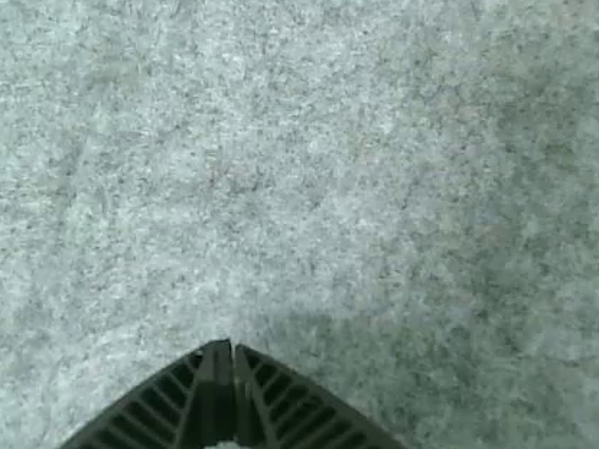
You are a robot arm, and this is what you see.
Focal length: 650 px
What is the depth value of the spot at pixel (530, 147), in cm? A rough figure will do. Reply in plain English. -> The depth of the spot at pixel (530, 147) is 16 centimetres.
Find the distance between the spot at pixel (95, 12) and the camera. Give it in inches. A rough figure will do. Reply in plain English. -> The spot at pixel (95, 12) sits 7 inches from the camera.
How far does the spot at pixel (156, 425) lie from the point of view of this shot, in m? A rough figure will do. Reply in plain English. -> Looking through the camera, the spot at pixel (156, 425) is about 0.10 metres away.
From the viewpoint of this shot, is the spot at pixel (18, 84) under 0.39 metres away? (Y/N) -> Y.
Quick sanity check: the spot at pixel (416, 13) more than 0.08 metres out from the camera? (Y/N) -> Y.
